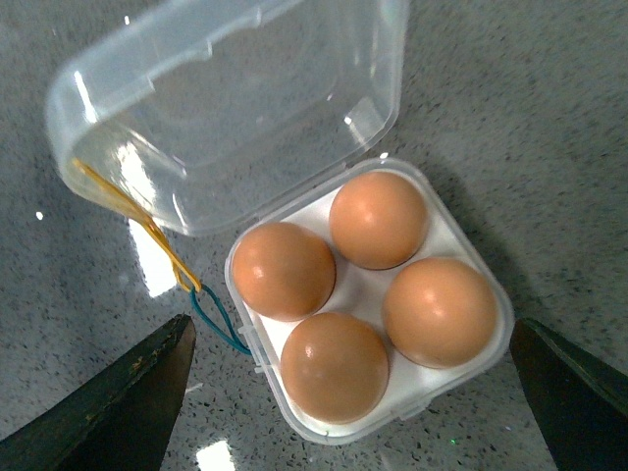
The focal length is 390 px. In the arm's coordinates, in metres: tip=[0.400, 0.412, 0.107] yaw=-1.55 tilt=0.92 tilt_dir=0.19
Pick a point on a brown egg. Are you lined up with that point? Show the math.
Brown egg: at (336, 366)
Going straight down, the gripper lands at: (361, 345)
Gap right in the image ≈ -0.008 m
Gap up in the image ≈ -0.008 m
Image right, in the arm's axes = (cos(yaw), sin(yaw)) = (cos(-1.55), sin(-1.55)) = (0.021, -1.000)
Image up, in the arm's axes = (-sin(yaw), cos(yaw)) = (1.000, 0.021)
Move = gap right × image right + gap up × image up = -0.008 × (0.021, -1.000) + (-0.008) × (1.000, 0.021) = (-0.008, 0.008) m
Target = tip + move = (0.400, 0.412) + (-0.008, 0.008) = (0.392, 0.420) m
Length of the move = √((-0.008)² + 0.008²) = 0.011 m
Lined up (within 0.02 m)? 0.011 < 0.02, so yes
